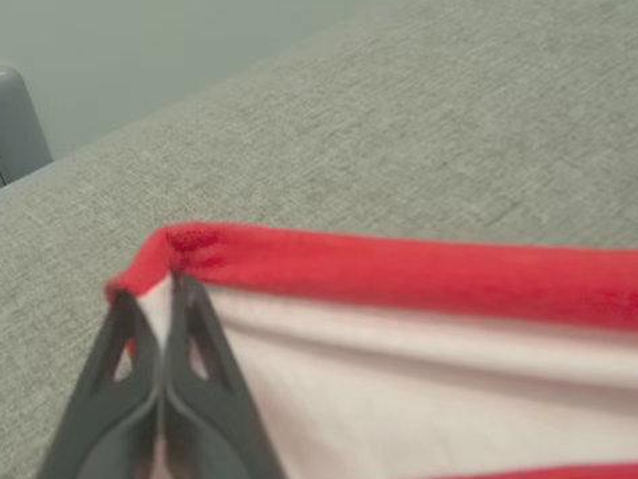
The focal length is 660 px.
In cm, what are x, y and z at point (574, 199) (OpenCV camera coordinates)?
(5.6, -0.9, 16.9)

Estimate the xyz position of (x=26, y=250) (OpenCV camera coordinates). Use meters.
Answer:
(-0.074, 0.002, 0.156)

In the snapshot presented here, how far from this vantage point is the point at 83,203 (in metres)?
0.170

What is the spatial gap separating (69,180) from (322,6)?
48.5 centimetres

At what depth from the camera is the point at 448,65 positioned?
22.0 centimetres

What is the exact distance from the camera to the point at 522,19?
0.790 ft

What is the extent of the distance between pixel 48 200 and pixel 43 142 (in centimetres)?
34.5

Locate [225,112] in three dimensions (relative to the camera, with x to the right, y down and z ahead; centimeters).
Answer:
(-2.8, -4.0, 20.4)

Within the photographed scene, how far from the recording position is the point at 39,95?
470 mm

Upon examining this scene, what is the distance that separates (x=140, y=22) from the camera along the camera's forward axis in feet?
1.627

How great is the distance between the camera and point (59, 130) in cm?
49.7

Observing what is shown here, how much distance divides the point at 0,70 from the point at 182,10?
15.6 cm

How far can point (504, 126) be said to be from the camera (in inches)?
7.56

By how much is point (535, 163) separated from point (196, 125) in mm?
92

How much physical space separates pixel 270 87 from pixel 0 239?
0.099m

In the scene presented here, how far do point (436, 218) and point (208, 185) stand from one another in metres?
0.058

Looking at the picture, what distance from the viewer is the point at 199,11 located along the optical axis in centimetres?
52.8

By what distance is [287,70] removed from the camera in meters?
0.222
